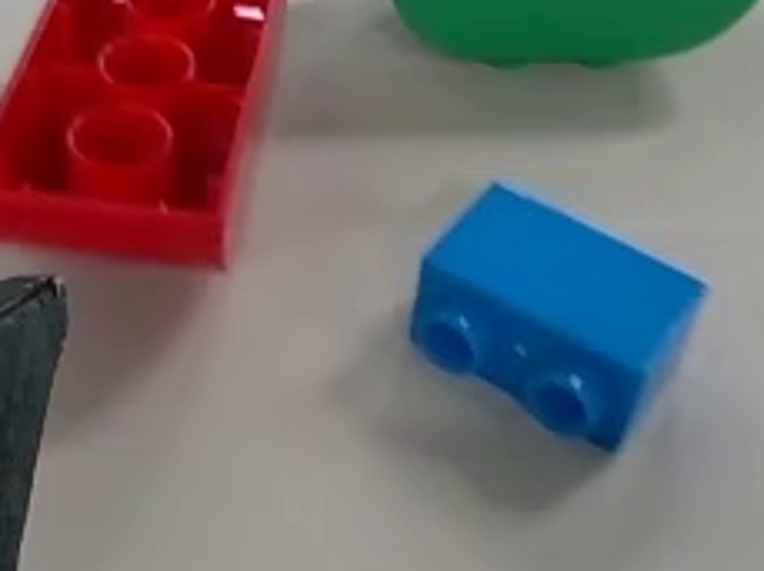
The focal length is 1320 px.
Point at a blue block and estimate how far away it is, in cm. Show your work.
Pixel: (535, 302)
Edge pixels: (427, 255), (665, 374)
Apparent size = √((665 - 427)² + (374 - 255)²) = 266 px
Real size ≈ 3.2 cm
Depth = focal length × real size / apparent size = 1320 × 3.2 / 266 = 15.9 cm
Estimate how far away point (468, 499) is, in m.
0.16
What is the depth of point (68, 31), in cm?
18.2
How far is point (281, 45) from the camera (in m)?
0.21
